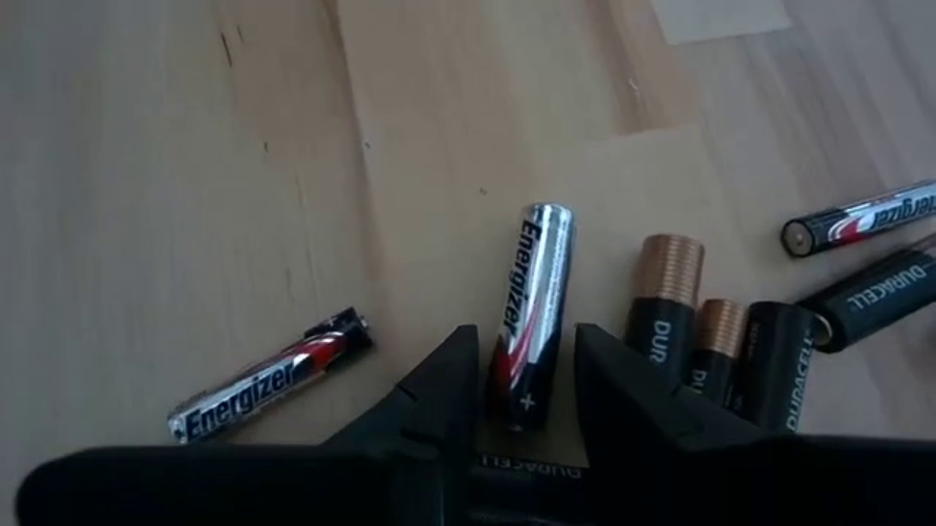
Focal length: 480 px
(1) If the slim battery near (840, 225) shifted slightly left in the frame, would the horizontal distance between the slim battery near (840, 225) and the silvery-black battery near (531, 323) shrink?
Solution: Yes
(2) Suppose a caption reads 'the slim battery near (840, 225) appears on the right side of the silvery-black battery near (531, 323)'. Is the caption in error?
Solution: No
